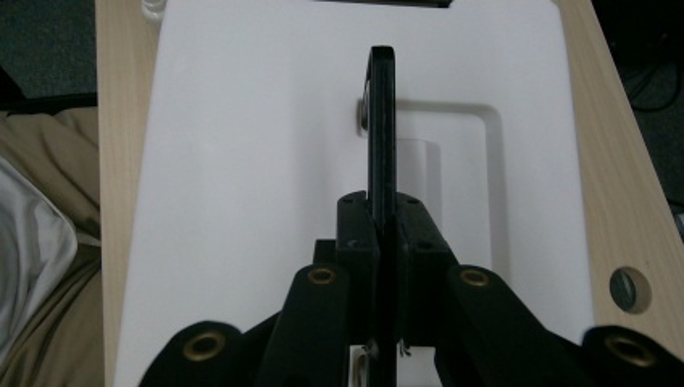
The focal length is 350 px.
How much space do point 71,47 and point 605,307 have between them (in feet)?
4.648

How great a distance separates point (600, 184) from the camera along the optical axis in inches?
15.78

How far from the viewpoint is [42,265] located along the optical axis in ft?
1.223

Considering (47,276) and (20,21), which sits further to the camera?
(20,21)

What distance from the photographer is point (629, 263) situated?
1.276ft

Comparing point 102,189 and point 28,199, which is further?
point 28,199

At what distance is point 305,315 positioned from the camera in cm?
6.1

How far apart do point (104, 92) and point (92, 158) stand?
0.104 meters

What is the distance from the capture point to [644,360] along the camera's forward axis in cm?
5.3

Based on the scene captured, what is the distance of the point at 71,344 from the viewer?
14.55 inches

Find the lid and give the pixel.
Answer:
(244, 162)

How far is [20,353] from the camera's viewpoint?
35.4 cm

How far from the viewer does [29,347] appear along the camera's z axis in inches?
14.09

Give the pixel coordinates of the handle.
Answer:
(383,121)

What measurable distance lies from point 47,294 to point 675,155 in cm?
183.1

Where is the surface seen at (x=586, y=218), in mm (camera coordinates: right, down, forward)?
(272, 28, 386)

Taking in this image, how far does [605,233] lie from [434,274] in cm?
41.8

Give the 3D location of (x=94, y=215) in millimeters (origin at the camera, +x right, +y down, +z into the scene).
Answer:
(-293, 26, 413)

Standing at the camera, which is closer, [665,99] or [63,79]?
[63,79]
